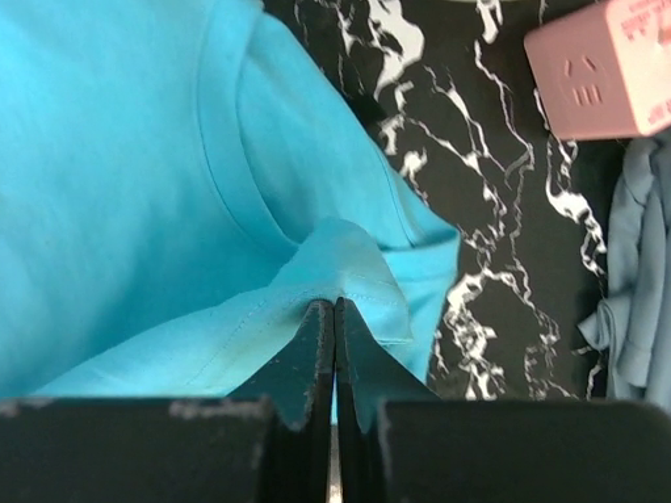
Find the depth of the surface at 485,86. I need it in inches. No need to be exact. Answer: Somewhere near 10 inches.
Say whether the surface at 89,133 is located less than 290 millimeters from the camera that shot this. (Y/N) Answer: Y.
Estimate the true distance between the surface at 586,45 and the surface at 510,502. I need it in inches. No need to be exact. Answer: Looks like 10 inches.
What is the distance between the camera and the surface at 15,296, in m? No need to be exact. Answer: 0.22 meters from the camera.
